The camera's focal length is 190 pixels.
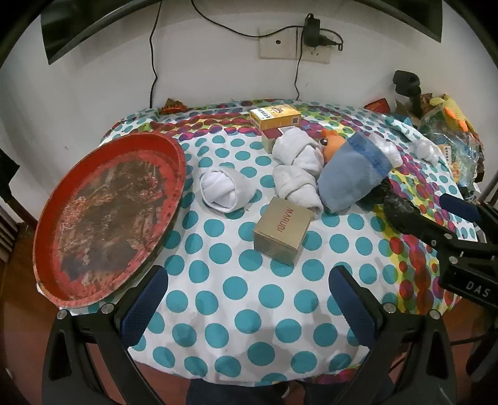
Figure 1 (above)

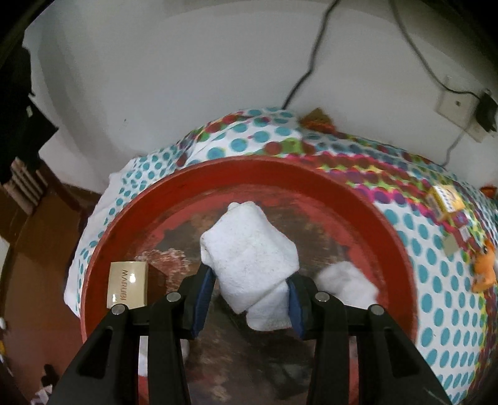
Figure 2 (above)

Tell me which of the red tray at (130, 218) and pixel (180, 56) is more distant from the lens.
Pixel (180, 56) is farther.

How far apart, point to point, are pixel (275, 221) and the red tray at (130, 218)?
I'd say 16.4 cm.

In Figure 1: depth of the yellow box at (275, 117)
The depth is 31.3 cm.

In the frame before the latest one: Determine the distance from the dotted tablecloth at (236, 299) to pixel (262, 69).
I'd say 46.2 cm.

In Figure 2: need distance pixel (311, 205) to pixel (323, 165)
Roughly 7.5 cm in a straight line.

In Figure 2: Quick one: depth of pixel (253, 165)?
Looks like 21.9 cm.

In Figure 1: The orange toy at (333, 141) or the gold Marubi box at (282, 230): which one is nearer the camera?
Going with the gold Marubi box.

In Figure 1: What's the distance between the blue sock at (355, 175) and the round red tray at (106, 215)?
Around 34.8 cm.

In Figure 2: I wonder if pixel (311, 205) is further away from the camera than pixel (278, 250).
yes

